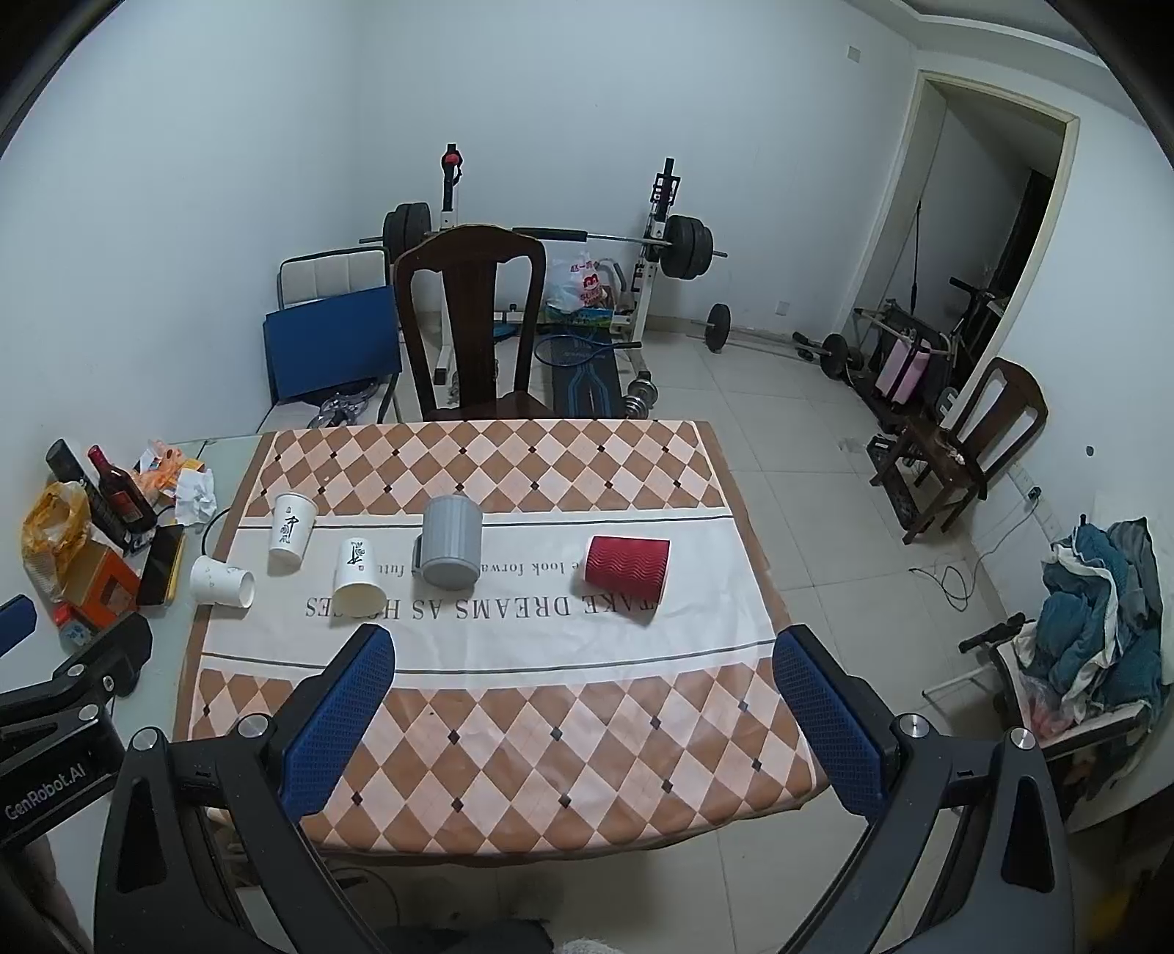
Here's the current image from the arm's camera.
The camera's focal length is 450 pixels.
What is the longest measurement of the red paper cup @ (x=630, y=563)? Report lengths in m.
0.105 m
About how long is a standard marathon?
A standard marathon is about 42.2 kilometres, or 26.2 miles, long.
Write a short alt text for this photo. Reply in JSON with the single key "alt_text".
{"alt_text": "A gripper's view of a table with several cups on a patterned tablecloth, in a room with chairs and weightlifting equipment."}
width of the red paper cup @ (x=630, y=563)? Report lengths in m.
0.072 m
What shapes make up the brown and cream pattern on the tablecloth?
Diamonds
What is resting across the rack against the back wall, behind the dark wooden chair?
It is a barbell with black weight plates on its ends.
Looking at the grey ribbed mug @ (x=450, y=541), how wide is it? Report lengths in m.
0.086 m
